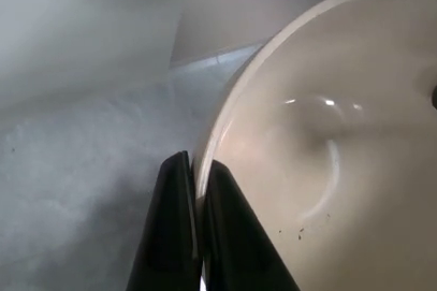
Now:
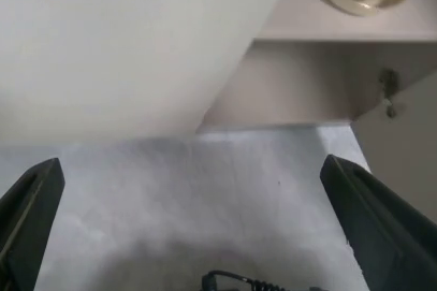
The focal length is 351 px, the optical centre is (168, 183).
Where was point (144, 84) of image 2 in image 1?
[54, 47]
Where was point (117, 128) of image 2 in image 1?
[60, 95]
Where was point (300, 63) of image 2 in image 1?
out of view
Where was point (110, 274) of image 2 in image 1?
[106, 254]
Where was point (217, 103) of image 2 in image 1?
[188, 24]
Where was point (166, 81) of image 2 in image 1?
[85, 34]
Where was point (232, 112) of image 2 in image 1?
[211, 31]
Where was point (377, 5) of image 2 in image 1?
out of view
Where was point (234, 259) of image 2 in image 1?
hidden
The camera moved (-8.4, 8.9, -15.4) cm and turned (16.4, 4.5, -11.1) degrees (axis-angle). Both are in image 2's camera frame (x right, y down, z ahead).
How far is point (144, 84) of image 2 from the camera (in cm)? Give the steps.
In image 1: (54, 47)
Lens distortion: small
Without the rotation = (54, 47) rotated by (-16.4, -4.5, 11.1) degrees = (50, 131)
Shift in x = 50 - 144 = -94 px
Pixels from centre = 50 - 168 = -118 px
Depth = (focal length × move right - pixels from centre × move ahead) / shift = (351 × (-8.4) - (-118) × (-15.4)) / (-94) = (-2948.4 - 1817.2) / (-94) = -4765.6 / (-94) = 50.7 cm
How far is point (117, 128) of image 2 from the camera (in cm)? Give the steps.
In image 1: (60, 95)
Lens distortion: small
Without the rotation = (60, 95) rotated by (-16.4, -4.5, 11.1) degrees = (43, 174)
Shift in x = 43 - 117 = -74 px
Pixels from centre = 43 - 168 = -125 px
Depth = (focal length × move right - pixels from centre × move ahead) / shift = (351 × (-8.4) - (-125) × (-15.4)) / (-74) = (-2948.4 - 1925) / (-74) = -4873.4 / (-74) = 65.9 cm
